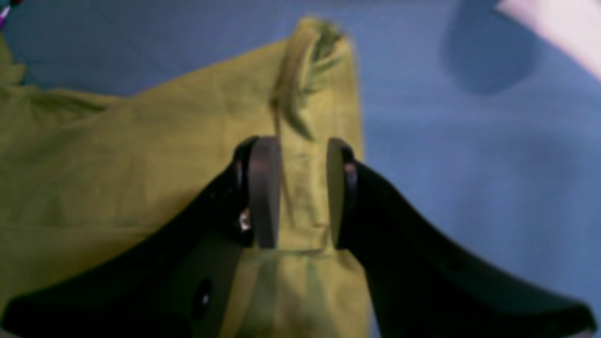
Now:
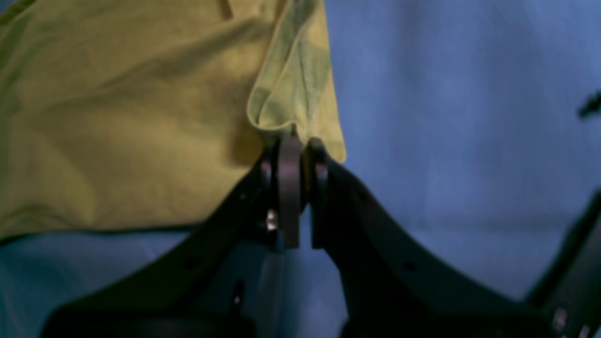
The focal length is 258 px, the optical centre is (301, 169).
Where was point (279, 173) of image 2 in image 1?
on the gripper
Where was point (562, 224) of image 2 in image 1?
out of view
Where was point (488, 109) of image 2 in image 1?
out of view
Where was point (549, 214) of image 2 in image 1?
out of view
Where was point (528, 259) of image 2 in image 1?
out of view
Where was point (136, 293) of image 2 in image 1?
on the gripper
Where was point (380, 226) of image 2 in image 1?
on the gripper
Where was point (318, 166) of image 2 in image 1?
on the gripper
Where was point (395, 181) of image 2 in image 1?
out of view
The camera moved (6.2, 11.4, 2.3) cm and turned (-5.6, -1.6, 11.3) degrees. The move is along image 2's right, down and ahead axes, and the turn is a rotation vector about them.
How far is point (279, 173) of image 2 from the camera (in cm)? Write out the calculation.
Same point in image 1: it moves with the camera, so can't triangulate
Depth ≈ 9.2 cm
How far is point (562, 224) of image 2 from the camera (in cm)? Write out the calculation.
Same point in image 1: out of view, so can't triangulate
Depth ≈ 12.3 cm
